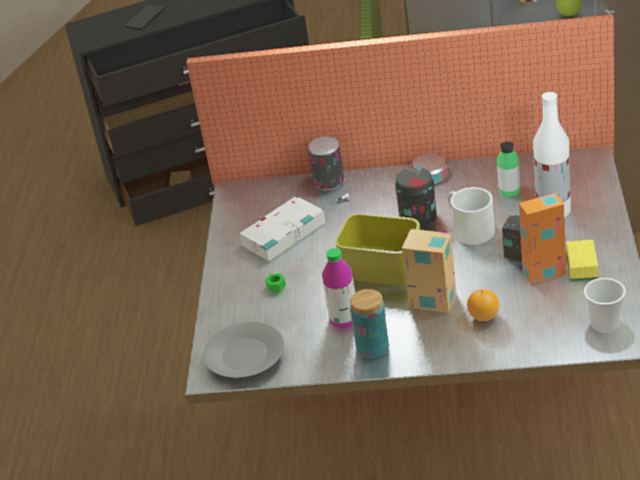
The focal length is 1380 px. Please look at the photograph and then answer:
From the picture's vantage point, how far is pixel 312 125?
129.50 inches

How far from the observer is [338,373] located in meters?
2.785

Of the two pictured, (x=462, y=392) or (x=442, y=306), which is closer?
(x=442, y=306)

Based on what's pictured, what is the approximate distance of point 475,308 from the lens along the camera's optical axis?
281.8 centimetres

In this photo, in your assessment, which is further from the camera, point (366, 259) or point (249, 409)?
point (249, 409)

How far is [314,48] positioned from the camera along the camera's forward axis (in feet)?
10.397

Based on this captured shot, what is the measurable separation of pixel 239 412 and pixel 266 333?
955mm

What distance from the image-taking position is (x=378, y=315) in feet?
8.994

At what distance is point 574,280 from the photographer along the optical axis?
291.3 cm

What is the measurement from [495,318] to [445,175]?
52.0 centimetres

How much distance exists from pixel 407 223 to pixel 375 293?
0.308 metres

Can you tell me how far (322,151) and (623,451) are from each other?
1.099 metres

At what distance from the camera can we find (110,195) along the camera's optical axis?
15.495ft

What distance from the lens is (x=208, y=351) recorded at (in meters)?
2.866

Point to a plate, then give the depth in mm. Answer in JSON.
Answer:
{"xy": [243, 349], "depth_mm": 2875}

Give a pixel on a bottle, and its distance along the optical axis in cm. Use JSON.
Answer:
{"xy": [508, 170], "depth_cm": 313.5}

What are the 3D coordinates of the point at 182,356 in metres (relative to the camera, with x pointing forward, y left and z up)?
(4.015, 0.399, -0.338)

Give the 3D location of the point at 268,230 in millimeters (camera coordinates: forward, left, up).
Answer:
(3136, 117, 22)

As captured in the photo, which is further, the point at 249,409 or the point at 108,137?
the point at 108,137
